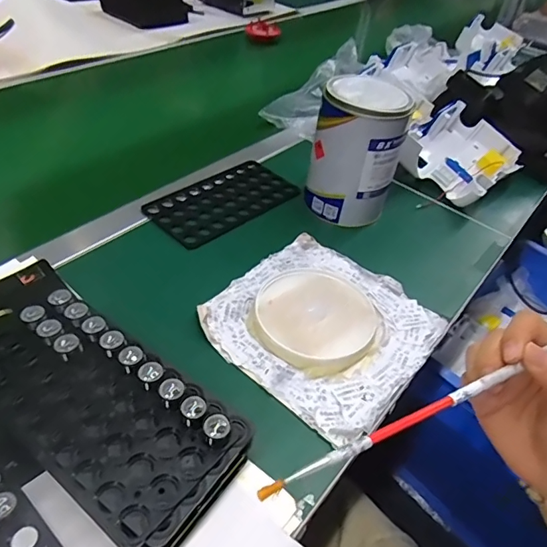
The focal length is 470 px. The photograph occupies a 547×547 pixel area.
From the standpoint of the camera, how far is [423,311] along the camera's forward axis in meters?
0.49

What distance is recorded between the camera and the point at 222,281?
54.9 cm

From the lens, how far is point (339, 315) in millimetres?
457

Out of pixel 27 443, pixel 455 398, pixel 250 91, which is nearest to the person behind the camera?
pixel 455 398

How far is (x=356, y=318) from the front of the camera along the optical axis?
45.8 centimetres

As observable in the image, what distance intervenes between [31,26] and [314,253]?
0.87m

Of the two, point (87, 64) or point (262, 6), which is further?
point (262, 6)

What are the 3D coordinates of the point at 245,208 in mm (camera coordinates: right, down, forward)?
(-36, -82, 596)

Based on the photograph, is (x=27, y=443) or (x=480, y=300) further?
(x=480, y=300)

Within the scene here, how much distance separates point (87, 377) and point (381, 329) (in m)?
0.28

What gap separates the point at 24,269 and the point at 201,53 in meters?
1.38

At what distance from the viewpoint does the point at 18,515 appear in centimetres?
31.4

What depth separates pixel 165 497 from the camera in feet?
0.97

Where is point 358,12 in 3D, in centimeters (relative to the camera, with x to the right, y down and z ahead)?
(27.7, -84.7, 152.7)

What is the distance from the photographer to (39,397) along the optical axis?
33.5 centimetres

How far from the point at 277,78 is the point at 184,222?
1289mm

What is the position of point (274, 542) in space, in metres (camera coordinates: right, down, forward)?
(0.001, 0.183, 0.319)

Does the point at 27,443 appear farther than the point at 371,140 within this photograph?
No

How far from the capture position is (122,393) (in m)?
0.34

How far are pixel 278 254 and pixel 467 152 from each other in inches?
16.65

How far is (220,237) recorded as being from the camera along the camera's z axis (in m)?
0.56

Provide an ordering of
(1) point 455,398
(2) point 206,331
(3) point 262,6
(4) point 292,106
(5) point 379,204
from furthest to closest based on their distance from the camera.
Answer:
(3) point 262,6
(4) point 292,106
(5) point 379,204
(2) point 206,331
(1) point 455,398

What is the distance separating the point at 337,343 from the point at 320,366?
1.13 inches
